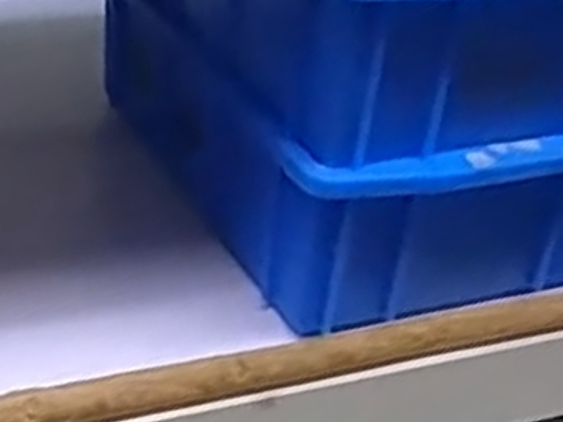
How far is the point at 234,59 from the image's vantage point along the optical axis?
0.39 m

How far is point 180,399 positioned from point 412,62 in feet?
0.40

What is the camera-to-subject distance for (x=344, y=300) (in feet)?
1.24

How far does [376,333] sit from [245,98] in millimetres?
87

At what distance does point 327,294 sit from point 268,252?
24 millimetres

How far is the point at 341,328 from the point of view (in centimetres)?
38.3

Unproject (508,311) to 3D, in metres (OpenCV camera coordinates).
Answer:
(0.074, 0.033, 0.406)

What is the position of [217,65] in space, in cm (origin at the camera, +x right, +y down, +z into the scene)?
(-2.1, -4.8, 39.7)

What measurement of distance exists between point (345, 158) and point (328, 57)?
29mm

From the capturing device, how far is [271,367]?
372mm

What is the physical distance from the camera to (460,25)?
33.4 centimetres

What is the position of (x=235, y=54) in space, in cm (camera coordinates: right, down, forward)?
(-1.5, -5.0, 38.6)

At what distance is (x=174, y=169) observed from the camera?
44.9 centimetres

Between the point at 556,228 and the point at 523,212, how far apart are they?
0.052 ft

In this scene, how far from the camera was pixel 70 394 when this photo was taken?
346 millimetres

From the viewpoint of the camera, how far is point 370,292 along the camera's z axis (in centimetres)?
38.2

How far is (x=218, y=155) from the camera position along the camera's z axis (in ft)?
1.34
